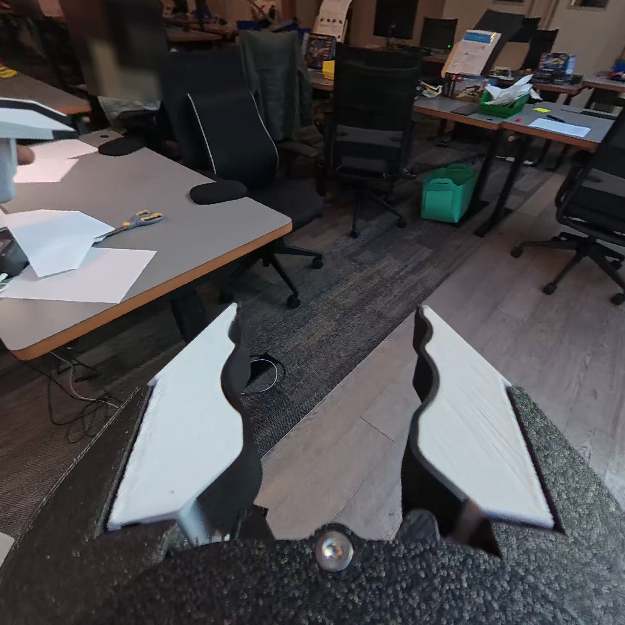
The spot at [578, 276] has a depth from the camera of 2.0 metres.
The spot at [482, 125] has a depth from the camera of 2.0 metres.
The spot at [526, 167] has a depth from the camera of 3.5 metres.
The spot at [354, 388] has a depth from the camera of 1.4 metres.
The spot at [581, 428] has a depth from the camera of 1.2 metres.
The spot at [607, 9] has a depth from the camera of 4.5 metres.
